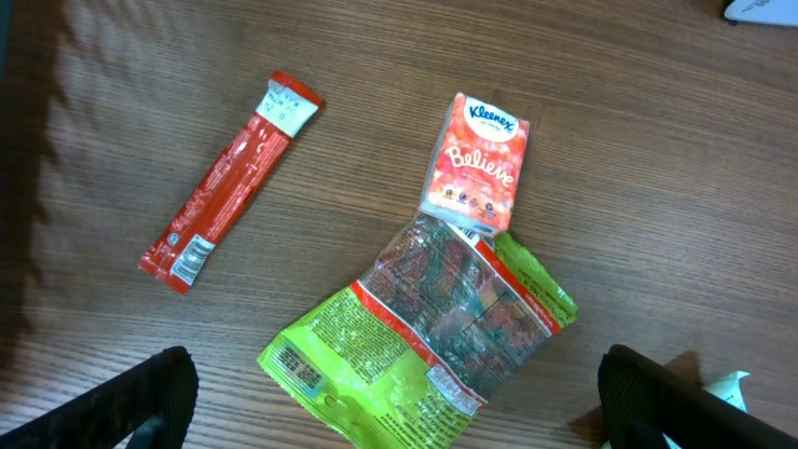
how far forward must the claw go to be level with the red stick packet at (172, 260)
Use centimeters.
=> 14.5 centimeters or so.
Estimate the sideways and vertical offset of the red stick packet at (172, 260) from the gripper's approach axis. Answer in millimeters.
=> You'd move 142 millimeters to the left and 58 millimeters down.
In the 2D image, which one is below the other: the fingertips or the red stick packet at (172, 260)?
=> In the 2D image, the fingertips are below the red stick packet at (172, 260).
